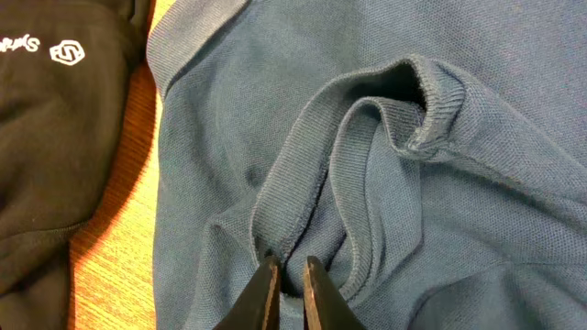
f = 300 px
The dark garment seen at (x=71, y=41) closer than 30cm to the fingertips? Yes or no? yes
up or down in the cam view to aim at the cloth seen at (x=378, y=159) up
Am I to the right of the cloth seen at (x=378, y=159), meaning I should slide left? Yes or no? no
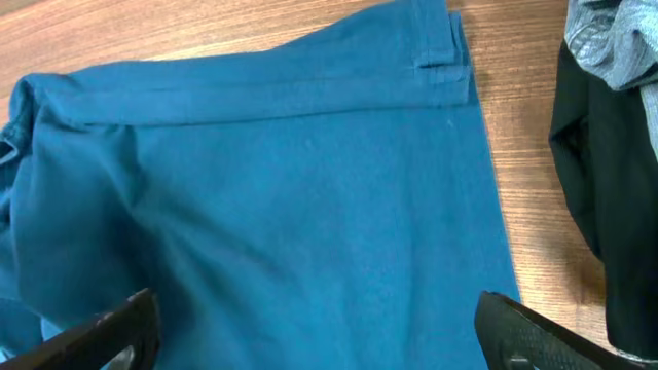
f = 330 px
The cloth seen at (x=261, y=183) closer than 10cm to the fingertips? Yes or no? no
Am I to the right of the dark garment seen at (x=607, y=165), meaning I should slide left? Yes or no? no
